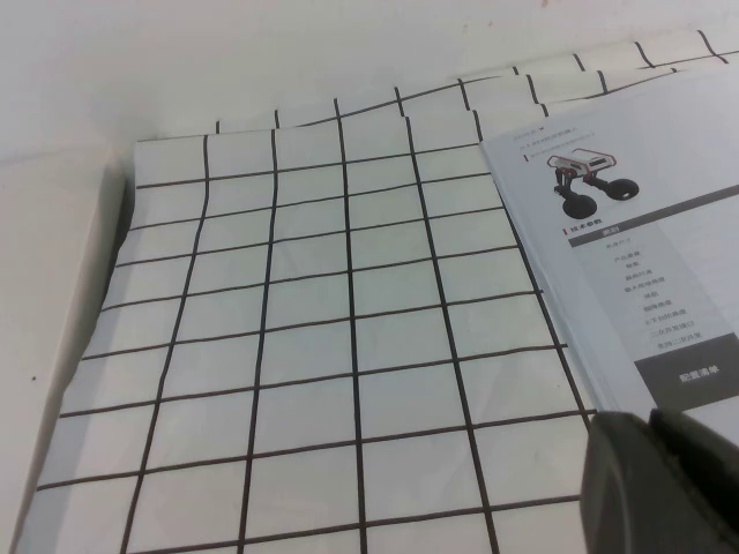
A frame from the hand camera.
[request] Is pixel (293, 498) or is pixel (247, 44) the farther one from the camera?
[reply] Pixel (247, 44)
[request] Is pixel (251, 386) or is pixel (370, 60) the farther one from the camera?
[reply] Pixel (370, 60)
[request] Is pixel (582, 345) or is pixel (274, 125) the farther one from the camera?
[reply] Pixel (274, 125)
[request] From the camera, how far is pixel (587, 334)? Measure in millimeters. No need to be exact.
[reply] 341mm
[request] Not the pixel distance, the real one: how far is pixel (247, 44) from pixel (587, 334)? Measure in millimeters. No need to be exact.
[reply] 370mm
